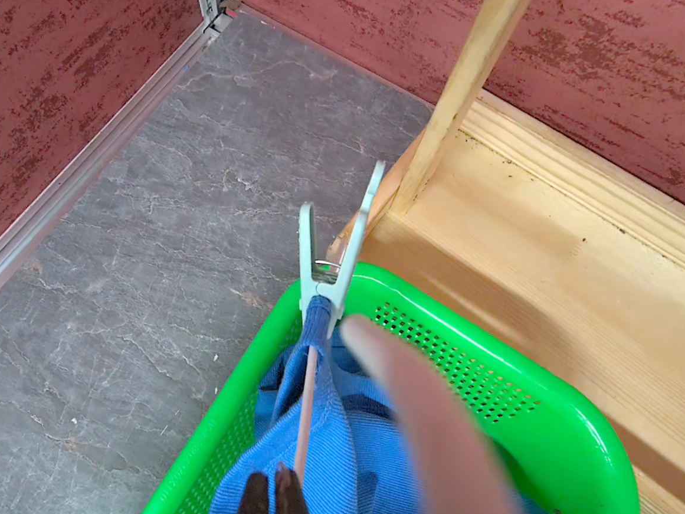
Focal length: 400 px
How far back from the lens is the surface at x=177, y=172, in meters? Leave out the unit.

0.438

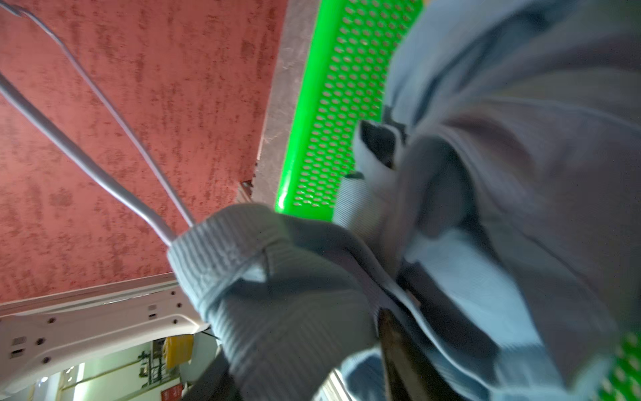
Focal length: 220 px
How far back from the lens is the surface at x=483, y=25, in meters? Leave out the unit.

0.126

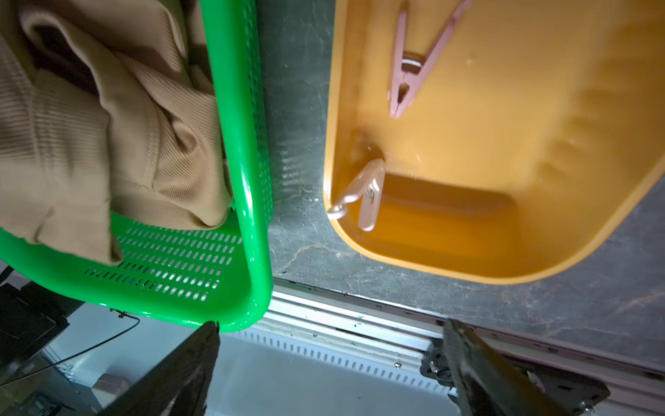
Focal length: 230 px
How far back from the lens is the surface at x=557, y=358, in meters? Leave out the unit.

0.284

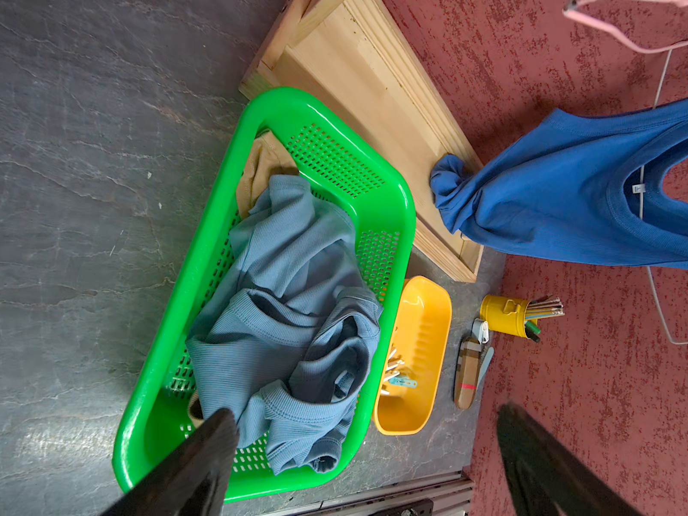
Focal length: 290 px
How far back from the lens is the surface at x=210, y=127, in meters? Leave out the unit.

0.343

